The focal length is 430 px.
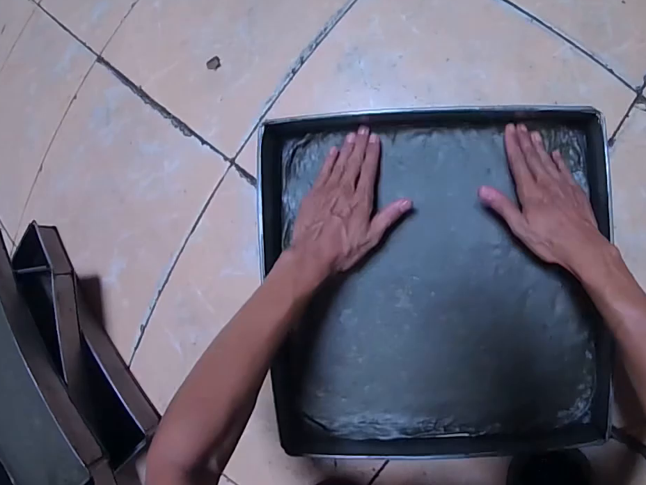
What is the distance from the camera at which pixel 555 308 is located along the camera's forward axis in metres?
0.456

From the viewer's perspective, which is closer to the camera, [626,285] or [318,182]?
[626,285]

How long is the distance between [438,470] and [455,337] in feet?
0.623

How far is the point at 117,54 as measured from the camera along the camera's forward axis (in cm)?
64.4

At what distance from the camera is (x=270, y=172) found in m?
0.520

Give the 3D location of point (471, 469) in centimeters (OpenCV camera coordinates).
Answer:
(17.9, 30.1, 48.2)

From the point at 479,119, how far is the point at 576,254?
20.9cm

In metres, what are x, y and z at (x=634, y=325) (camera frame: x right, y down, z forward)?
(0.273, 0.075, 0.302)

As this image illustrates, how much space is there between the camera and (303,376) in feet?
1.784

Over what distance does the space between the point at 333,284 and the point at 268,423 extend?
0.718ft

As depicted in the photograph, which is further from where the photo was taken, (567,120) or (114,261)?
(114,261)

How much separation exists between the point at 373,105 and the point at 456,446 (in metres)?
0.456

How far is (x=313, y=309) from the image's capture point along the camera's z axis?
534 mm

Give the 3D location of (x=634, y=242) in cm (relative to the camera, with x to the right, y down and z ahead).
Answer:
(38.7, -0.3, 43.5)

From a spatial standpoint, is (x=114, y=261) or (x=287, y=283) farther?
(x=114, y=261)

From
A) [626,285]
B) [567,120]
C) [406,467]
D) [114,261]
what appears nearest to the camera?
[626,285]

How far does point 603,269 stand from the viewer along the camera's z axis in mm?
341

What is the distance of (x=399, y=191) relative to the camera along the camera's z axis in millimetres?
509

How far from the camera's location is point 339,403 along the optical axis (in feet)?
1.733

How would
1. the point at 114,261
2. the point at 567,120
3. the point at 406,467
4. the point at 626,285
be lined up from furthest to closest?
the point at 114,261
the point at 406,467
the point at 567,120
the point at 626,285

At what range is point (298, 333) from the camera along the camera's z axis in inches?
21.25

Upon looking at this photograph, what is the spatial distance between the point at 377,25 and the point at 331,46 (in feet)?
0.227

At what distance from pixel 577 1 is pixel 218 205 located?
0.584 meters
